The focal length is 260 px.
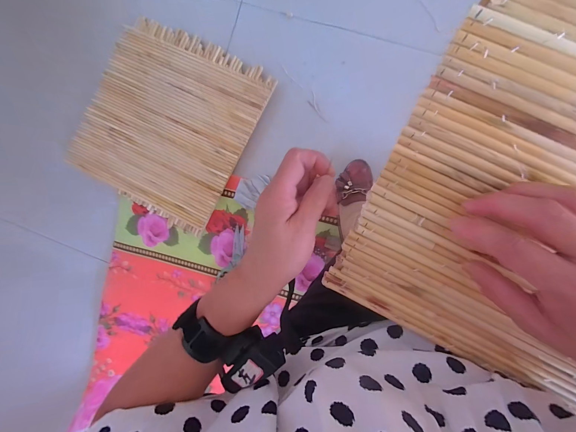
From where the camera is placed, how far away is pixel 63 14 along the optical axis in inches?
49.13

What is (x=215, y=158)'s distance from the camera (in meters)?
0.670

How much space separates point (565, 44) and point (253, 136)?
573mm

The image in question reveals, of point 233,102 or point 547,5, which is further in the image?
point 233,102

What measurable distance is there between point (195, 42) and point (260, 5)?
196 mm

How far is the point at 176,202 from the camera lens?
0.703 metres

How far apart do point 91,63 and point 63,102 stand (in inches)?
9.43

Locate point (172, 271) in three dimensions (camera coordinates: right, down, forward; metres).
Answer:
(-0.328, 0.158, 0.731)

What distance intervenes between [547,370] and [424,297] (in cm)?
12.5

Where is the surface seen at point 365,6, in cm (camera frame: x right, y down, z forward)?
(19.4, -52.7, 64.3)

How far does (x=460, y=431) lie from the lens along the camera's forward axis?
0.546 feet

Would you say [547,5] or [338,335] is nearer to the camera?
[547,5]

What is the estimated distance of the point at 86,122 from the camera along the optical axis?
0.734 metres

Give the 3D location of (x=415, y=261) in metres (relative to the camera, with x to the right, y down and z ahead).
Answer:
(0.116, 0.041, 0.233)

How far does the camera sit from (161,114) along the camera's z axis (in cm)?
69.3

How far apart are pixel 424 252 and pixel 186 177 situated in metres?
0.623

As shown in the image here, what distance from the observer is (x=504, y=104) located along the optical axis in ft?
0.585

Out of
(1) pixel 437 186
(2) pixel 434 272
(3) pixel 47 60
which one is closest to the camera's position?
(1) pixel 437 186

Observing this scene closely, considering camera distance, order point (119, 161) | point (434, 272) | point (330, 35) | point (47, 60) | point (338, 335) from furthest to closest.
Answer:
point (47, 60), point (119, 161), point (330, 35), point (338, 335), point (434, 272)

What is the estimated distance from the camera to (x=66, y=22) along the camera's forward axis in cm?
123.8

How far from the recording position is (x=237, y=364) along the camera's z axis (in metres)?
0.237

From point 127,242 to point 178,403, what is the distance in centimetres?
62.3
